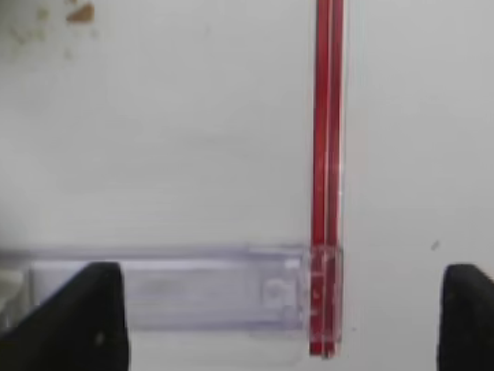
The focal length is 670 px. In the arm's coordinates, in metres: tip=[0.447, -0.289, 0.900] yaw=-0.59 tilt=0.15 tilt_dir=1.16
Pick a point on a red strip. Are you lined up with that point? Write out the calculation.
Red strip: pixel (327, 97)
Spot straight below the gripper: (290, 134)
Error right in the picture ≈ 0.014 m
Error up in the picture ≈ 0.014 m
Picture right, in the arm's axes = (cos(yaw), sin(yaw)) = (cos(-0.59), sin(-0.59)) = (0.831, -0.556)
Picture up, in the arm's axes = (-sin(yaw), cos(yaw)) = (0.556, 0.831)
Move = error right × picture right + error up × picture up = 0.014 × (0.831, -0.556) + 0.014 × (0.556, 0.831) = (0.019, 0.004) m
Goal = tip + move = (0.447, -0.289) + (0.019, 0.004) = (0.466, -0.285) m
Distance to move = √(0.019² + 0.004²) = 0.019 m
Lined up (within 0.02 m)? 0.019 < 0.02, so yes
